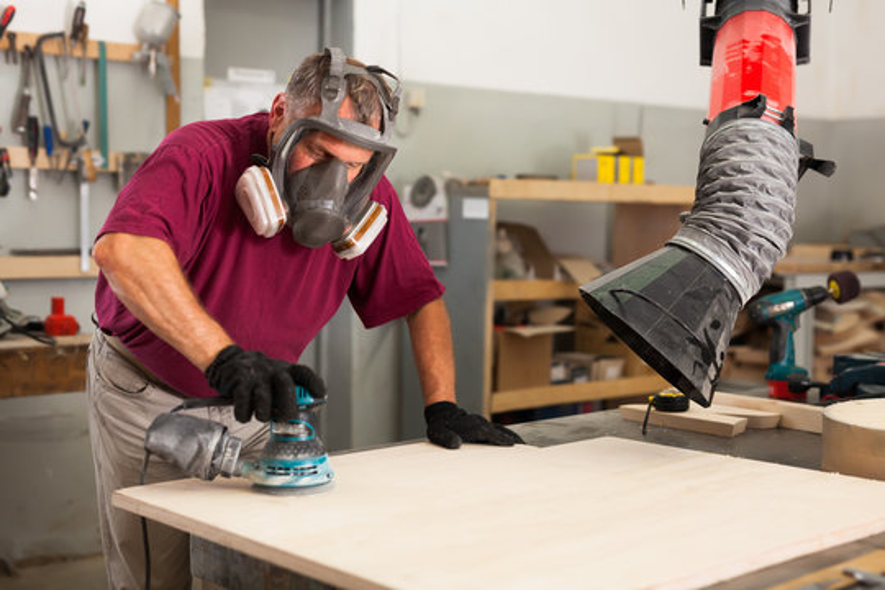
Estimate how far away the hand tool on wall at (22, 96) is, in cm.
358.8
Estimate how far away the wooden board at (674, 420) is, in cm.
216.8
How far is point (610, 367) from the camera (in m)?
4.689
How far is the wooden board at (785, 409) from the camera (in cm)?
223.0
